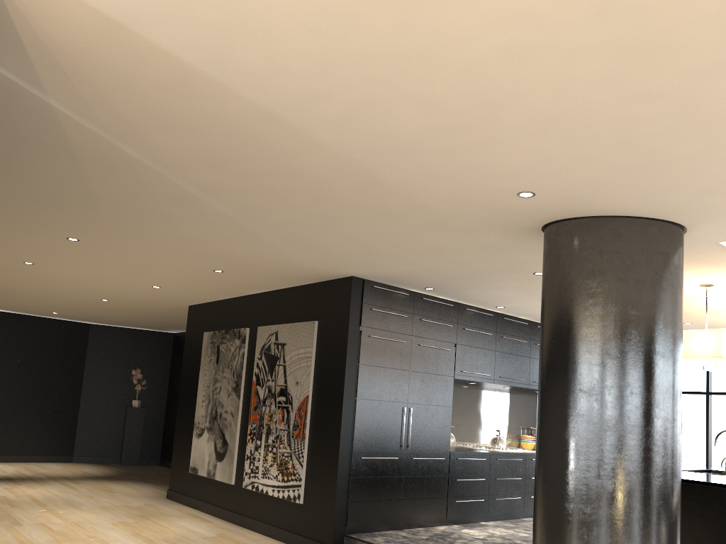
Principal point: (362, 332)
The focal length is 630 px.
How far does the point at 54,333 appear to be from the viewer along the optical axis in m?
12.0

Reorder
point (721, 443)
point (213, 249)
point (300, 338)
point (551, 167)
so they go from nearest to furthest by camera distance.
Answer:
point (551, 167) < point (213, 249) < point (300, 338) < point (721, 443)

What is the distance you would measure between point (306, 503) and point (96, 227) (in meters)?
3.27

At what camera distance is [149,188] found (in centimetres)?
405

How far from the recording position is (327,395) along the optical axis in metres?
6.27

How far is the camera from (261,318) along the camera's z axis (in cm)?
744

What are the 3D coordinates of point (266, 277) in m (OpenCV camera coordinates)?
(-1.02, -0.58, 6.62)

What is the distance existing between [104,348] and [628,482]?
11118mm

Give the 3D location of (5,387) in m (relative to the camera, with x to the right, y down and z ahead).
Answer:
(-6.54, 1.01, 11.44)

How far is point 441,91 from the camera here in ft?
8.41

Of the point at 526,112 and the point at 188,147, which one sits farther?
the point at 188,147

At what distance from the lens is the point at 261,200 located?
13.5 feet

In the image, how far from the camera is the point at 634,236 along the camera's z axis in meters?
3.89

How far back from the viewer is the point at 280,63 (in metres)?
2.44

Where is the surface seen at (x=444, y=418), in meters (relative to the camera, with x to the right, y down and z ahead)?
(0.91, 0.96, 6.96)

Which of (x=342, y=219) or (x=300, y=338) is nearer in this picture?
(x=342, y=219)

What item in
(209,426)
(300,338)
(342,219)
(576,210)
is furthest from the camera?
(209,426)

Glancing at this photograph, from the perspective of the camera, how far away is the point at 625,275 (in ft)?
12.7

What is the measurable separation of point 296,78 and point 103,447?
1144cm

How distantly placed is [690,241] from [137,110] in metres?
3.61

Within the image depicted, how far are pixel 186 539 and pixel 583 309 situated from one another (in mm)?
4546

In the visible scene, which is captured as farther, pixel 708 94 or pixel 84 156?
pixel 84 156

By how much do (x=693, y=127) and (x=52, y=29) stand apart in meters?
2.62
